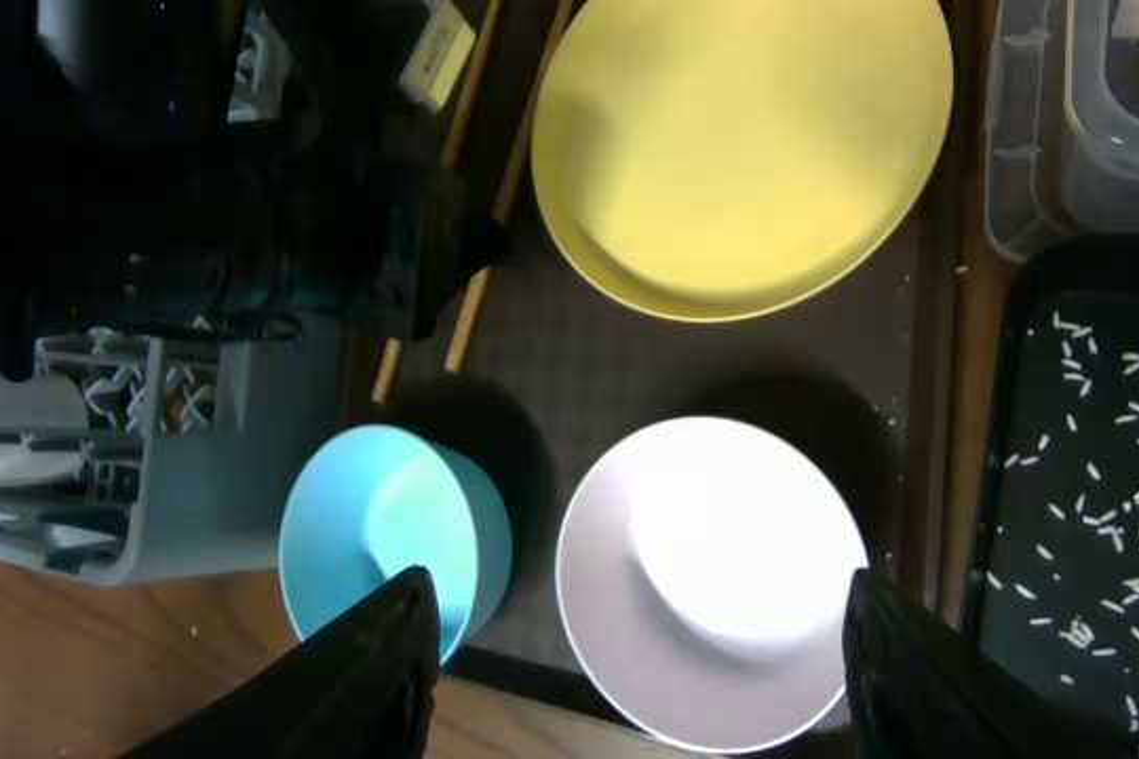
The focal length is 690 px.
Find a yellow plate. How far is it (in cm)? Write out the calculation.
Location: (745, 114)
Opposite edges: (532, 160), (933, 160)
Span in pixels = 933 − 532 = 401 px
True span ≈ 17.9 cm
Depth = focal length × true span ÷ span in pixels = 690 × 17.9 ÷ 401 = 30.8 cm
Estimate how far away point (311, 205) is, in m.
0.231
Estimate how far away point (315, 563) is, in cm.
34.4
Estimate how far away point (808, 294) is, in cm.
27.5
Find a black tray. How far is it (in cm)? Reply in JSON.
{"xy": [1129, 285], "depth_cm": 24.2}
